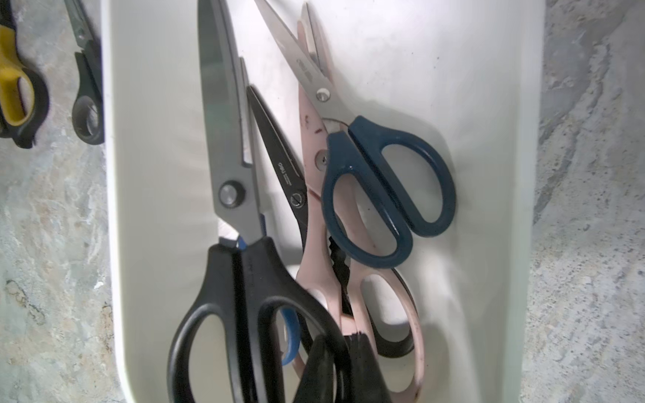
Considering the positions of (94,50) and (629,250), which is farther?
(94,50)

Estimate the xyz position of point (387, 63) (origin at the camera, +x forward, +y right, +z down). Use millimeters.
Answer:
(136, 36, -71)

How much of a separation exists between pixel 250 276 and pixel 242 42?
0.135m

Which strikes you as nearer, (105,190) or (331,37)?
(331,37)

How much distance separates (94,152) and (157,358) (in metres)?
0.165

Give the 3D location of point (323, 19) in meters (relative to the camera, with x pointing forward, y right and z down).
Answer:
(0.144, 0.001, -0.097)

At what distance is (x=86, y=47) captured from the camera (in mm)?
199

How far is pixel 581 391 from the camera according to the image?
122 mm

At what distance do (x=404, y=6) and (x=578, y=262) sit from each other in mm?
153

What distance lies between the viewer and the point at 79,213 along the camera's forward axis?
0.702ft

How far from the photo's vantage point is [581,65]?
0.374ft

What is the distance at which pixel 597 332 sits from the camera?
11.8cm

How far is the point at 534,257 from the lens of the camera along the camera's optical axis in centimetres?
12.4

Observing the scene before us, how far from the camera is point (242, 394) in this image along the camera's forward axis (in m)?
0.091

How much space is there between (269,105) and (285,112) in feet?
0.038

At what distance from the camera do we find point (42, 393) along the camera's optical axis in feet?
0.791
